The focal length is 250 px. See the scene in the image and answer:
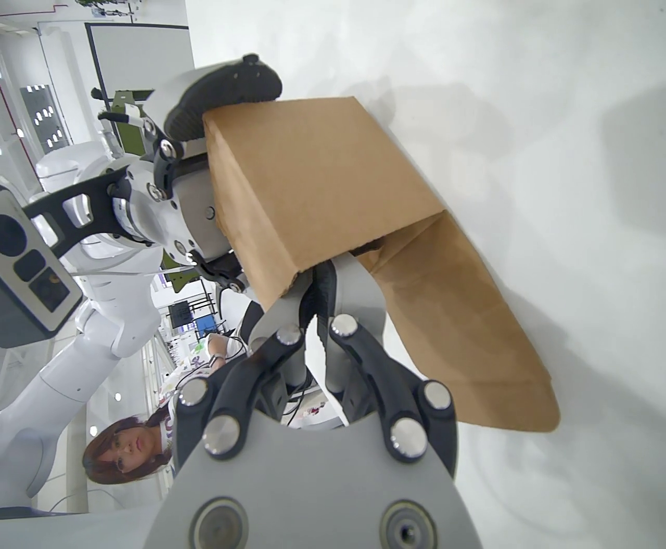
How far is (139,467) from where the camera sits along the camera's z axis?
0.725 m

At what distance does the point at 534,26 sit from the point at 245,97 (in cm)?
10.7

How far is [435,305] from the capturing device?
0.131 meters

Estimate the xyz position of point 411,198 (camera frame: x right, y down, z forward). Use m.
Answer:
(0.037, -0.027, 0.109)

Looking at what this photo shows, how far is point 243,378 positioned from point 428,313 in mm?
106

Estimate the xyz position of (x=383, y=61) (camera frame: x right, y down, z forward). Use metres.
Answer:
(0.027, -0.098, 0.118)

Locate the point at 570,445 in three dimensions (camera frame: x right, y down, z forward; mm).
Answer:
(103, 80, 92)

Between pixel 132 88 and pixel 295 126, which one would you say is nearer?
pixel 295 126

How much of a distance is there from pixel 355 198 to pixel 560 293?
84 millimetres

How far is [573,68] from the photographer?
64 millimetres

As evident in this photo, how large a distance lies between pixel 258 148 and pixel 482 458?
209mm

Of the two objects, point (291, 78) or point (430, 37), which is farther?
point (291, 78)

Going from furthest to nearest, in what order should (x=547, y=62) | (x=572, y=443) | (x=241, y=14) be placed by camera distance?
(x=241, y=14) > (x=572, y=443) > (x=547, y=62)

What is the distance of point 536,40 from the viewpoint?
0.225ft

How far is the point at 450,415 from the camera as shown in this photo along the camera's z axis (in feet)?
0.205

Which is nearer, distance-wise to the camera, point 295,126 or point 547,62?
point 547,62

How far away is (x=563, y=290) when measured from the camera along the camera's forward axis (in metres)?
0.083

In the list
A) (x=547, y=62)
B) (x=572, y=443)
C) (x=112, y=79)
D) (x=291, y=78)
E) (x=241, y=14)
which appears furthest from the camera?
(x=112, y=79)

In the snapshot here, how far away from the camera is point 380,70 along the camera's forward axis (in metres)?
0.121

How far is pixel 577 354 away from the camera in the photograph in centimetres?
8.4

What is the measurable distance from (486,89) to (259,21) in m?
0.210

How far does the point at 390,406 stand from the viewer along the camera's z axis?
2.41 inches

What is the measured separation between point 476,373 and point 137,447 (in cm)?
111.2
